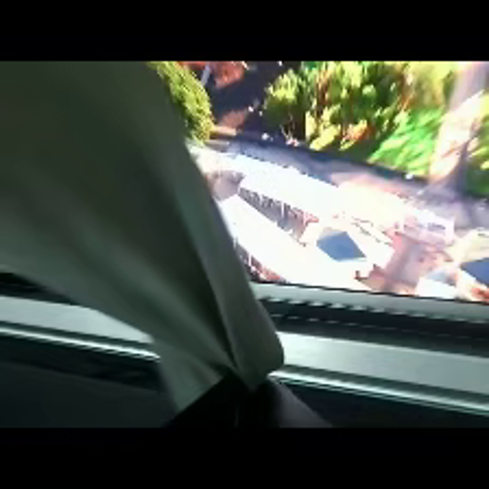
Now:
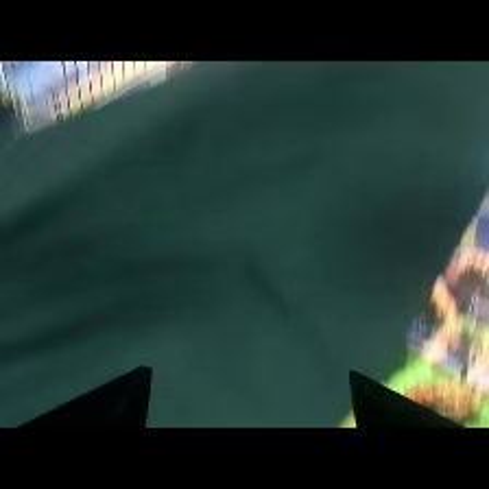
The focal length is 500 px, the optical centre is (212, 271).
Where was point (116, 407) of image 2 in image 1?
on the gripper
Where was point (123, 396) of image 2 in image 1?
on the gripper
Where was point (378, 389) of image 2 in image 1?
on the gripper
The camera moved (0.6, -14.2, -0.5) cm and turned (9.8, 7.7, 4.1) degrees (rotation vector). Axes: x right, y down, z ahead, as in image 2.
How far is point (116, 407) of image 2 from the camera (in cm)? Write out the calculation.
Match in image 1: it moves with the camera, so can't triangulate
Depth ~ 13.5 cm
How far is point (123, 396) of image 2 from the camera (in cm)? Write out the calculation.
Match in image 1: it moves with the camera, so can't triangulate
Depth ~ 14.1 cm
